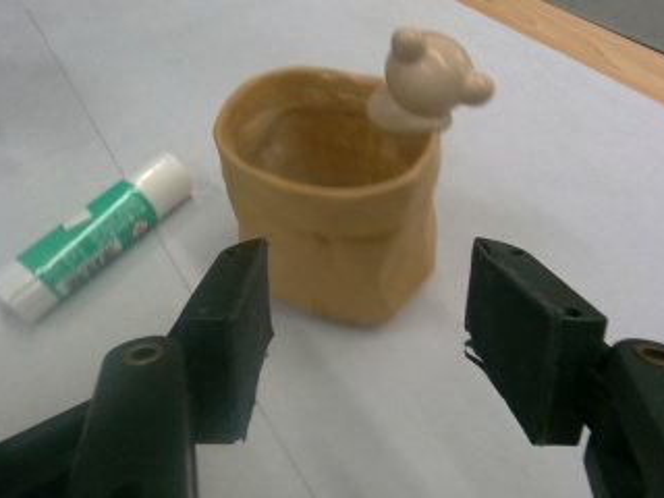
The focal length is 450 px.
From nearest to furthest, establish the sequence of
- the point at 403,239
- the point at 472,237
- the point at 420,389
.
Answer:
the point at 403,239
the point at 420,389
the point at 472,237

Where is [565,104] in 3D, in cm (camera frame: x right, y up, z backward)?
(14.6, 9.0, -28.1)

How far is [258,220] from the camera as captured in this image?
153mm

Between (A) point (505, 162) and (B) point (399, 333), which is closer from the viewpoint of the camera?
(B) point (399, 333)

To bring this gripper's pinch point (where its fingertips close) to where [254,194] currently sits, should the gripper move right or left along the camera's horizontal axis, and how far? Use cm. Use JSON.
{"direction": "left", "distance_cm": 3.3}

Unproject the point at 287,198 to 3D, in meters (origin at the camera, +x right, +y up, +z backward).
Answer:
(-0.013, 0.015, -0.135)

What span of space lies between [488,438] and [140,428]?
0.142 metres

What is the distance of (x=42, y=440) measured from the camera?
6.1 cm

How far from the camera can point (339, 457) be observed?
15.9 cm

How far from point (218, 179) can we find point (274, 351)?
0.108 meters

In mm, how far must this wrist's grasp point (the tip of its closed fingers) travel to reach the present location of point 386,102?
65

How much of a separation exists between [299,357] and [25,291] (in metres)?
0.113

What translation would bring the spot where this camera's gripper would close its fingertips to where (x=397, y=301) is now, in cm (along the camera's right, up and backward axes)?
(1.8, -1.4, -6.5)

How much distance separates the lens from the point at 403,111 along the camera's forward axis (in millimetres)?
143

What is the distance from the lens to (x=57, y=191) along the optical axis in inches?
9.56

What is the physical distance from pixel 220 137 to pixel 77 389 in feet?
0.377

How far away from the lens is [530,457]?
0.158m

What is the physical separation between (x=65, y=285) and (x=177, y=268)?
1.81 inches

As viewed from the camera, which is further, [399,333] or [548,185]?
[548,185]

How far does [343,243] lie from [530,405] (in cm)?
8.0

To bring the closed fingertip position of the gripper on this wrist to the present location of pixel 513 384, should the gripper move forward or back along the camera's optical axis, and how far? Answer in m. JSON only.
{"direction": "back", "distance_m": 0.029}

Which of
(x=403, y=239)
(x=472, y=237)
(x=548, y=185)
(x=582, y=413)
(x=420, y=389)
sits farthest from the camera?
(x=548, y=185)

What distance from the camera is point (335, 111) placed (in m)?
0.180

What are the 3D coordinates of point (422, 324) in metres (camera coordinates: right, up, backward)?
(0.038, -0.032, -0.190)

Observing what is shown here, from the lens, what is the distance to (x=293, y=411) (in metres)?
0.169

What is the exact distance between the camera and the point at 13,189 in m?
0.244

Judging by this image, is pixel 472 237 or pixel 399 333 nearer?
pixel 399 333
